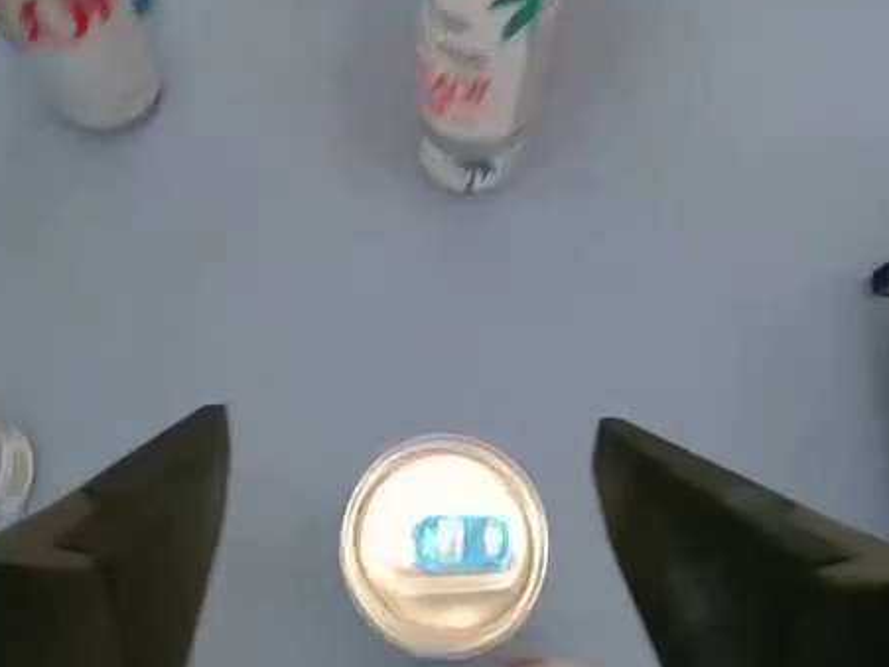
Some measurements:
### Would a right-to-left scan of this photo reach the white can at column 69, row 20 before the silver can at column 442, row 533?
no

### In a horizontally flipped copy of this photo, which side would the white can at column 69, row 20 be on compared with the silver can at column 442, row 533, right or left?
right

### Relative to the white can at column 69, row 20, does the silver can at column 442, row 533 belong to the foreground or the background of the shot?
the foreground

